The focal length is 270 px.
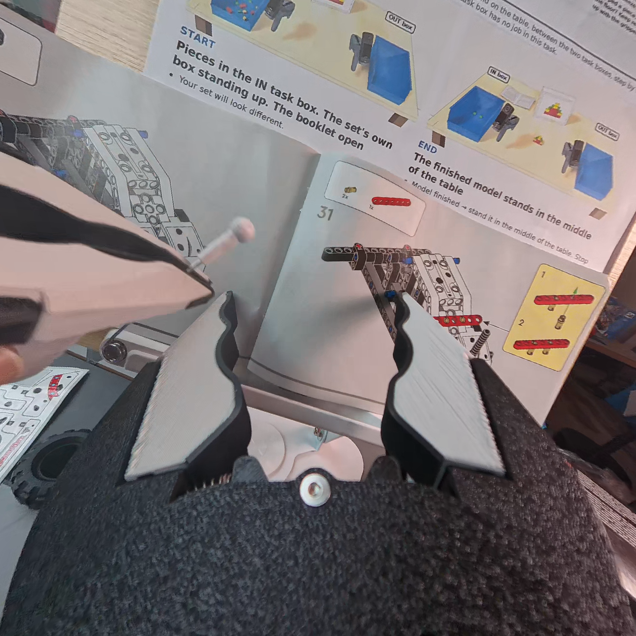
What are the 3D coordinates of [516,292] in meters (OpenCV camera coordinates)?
(0.119, -0.015, 0.161)

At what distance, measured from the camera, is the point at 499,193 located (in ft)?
0.50

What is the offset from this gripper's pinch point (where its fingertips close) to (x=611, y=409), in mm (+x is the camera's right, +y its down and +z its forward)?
(2511, 797, 2126)

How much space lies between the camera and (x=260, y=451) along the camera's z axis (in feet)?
0.90

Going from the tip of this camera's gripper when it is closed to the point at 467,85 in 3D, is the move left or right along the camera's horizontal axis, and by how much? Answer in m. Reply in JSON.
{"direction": "right", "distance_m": 0.081}

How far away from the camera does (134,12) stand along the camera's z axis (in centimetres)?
13.0

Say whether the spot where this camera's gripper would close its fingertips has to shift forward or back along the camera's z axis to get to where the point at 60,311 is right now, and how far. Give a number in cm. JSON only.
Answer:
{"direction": "back", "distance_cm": 8.6}

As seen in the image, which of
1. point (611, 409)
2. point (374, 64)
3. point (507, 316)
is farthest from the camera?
point (611, 409)

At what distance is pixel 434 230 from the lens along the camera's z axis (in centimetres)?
15.2

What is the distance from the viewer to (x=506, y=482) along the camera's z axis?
57 millimetres

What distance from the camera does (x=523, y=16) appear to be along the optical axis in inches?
5.71

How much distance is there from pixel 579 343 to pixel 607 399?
10.979ft

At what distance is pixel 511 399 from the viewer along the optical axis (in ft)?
0.25

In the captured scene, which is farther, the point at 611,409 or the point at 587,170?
the point at 611,409

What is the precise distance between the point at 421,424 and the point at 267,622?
4.8 cm

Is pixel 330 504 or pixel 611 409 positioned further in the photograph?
pixel 611 409

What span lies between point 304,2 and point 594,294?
0.754 ft

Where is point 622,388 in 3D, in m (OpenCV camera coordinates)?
(2.675, 0.615, 2.343)

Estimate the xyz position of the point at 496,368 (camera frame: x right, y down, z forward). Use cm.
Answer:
(11.2, 3.1, 16.7)

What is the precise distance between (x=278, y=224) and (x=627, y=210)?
0.21 m

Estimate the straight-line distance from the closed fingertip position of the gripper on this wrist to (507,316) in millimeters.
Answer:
116

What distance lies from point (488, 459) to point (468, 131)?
16.7cm

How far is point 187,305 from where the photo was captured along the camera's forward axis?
0.11 metres

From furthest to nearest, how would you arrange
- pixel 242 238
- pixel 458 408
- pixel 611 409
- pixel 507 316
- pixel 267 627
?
pixel 611 409 > pixel 507 316 > pixel 242 238 > pixel 458 408 > pixel 267 627

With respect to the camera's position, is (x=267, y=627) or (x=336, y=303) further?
(x=336, y=303)

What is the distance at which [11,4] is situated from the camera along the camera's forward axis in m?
0.12

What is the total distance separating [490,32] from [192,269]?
0.20 metres
